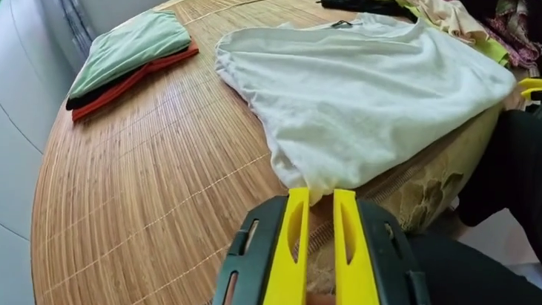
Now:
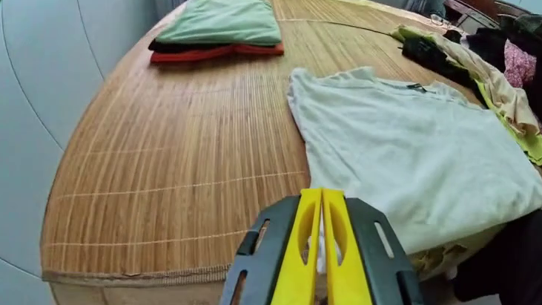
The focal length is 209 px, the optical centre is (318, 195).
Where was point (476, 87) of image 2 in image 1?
[409, 13]
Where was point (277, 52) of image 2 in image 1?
[192, 52]
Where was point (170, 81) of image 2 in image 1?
[95, 130]
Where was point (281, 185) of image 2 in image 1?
[234, 185]
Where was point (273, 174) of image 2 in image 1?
[223, 178]
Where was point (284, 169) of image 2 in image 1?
[232, 167]
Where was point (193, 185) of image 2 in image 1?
[145, 226]
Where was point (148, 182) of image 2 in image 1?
[105, 243]
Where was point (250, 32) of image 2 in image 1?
[157, 46]
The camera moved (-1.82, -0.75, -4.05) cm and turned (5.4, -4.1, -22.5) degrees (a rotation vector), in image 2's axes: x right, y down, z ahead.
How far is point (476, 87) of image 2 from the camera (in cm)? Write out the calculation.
Match in image 1: (409, 13)
Lens distortion: too large to triangulate
Depth ~ 54.2 cm
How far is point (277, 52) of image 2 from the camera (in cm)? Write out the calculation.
Match in image 1: (192, 52)
Lens distortion: too large to triangulate
Depth ~ 40.8 cm
